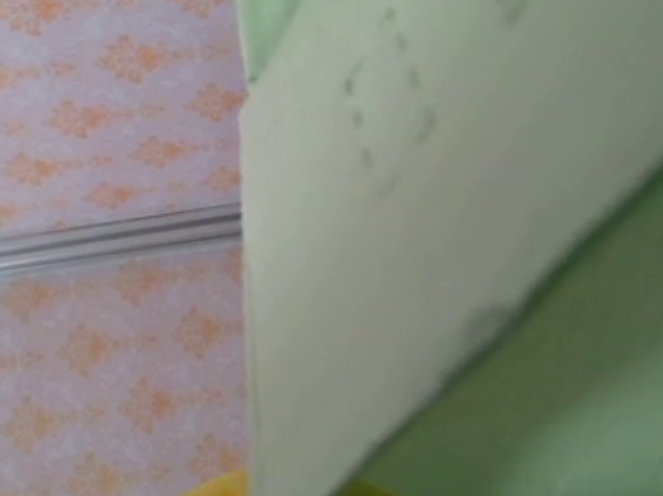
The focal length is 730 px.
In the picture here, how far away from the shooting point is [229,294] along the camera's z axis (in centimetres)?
81.5

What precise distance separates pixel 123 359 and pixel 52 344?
0.080 m

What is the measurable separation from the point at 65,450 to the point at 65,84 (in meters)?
0.378

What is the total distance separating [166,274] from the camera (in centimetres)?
81.7

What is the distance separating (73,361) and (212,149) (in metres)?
0.277

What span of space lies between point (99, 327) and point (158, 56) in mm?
342

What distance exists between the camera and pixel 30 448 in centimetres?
73.2

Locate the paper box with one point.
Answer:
(474, 73)

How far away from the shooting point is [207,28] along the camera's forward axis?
0.555 metres

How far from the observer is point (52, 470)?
72.5 cm

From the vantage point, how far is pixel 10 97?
0.580m

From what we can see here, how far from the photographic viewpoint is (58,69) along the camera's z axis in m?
0.564

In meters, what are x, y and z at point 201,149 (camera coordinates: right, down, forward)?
(-0.129, -0.098, 0.712)

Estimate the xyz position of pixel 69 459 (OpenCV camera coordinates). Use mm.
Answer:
(-268, 216, 731)

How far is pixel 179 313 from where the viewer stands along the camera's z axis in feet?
2.628
